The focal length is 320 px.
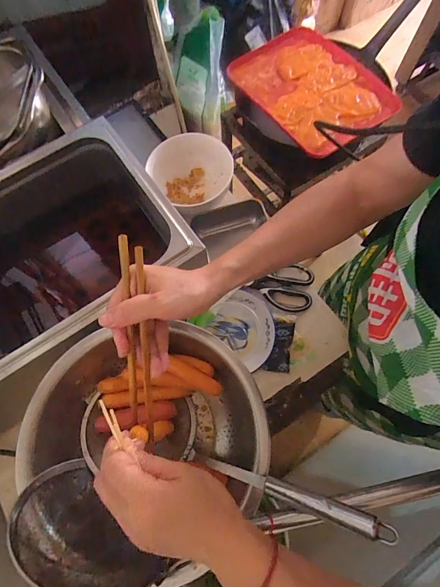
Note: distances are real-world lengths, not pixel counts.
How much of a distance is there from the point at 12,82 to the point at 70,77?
658 mm

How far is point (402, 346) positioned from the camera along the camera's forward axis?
29.9 cm

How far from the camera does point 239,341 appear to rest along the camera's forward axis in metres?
0.523

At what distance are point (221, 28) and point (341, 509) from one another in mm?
1463

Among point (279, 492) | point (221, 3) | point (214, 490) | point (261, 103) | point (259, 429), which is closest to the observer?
point (214, 490)

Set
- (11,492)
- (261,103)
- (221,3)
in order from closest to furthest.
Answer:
(11,492)
(261,103)
(221,3)

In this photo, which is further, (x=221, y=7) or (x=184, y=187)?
(x=221, y=7)

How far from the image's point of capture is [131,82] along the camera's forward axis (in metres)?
1.415

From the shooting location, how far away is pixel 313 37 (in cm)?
80.8

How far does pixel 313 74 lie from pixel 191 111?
2.844 feet

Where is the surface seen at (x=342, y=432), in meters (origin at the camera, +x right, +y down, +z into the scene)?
(0.452, 0.513, 1.184)

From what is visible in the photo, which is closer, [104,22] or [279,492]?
[279,492]

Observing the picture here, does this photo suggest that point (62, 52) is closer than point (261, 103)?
No

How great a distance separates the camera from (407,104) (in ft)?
5.948

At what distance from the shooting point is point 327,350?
514 mm

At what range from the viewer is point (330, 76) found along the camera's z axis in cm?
76.7

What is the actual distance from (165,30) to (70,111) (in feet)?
2.418

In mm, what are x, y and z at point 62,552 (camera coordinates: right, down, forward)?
(-153, 251, 311)

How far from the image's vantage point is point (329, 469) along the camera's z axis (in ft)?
3.111

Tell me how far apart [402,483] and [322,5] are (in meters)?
2.167

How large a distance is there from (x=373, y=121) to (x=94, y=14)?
3.335ft

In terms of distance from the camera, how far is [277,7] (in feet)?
4.586

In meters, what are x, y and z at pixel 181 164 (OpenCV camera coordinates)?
(-0.072, -0.242, 0.600)
